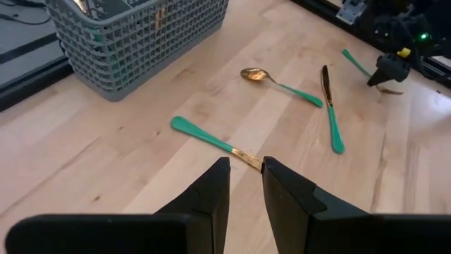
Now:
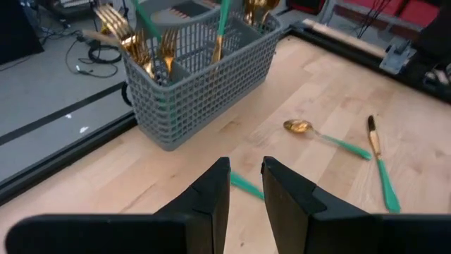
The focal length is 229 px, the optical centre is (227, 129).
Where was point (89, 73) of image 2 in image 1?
[14, 19]
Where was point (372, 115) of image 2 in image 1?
[326, 65]
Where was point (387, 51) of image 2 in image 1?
[343, 2]
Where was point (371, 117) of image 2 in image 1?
[325, 67]
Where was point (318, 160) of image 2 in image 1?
[273, 108]
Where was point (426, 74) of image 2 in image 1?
[377, 26]
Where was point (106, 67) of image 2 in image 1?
[34, 11]
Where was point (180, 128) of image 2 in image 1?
[124, 75]
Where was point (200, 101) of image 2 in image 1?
[146, 44]
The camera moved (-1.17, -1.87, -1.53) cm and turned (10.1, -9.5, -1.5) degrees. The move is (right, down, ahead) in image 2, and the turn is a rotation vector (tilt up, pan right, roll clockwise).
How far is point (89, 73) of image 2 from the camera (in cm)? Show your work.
Same point in image 1: (14, 19)
Lens distortion: small
Corrected for the turn = (14, 19) rotated by (-10.1, 9.5, 1.5) degrees = (88, 71)
Disparity in y = 71 - 73 = -2 px, too small to triangulate
Depth: about 177.3 cm
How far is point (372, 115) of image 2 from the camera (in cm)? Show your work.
Same point in image 1: (326, 65)
Lens distortion: small
Corrected for the turn = (326, 65) rotated by (-10.1, 9.5, 1.5) degrees = (372, 106)
Disparity in y = 106 - 115 = -9 px, too small to triangulate
Depth: about 50.2 cm
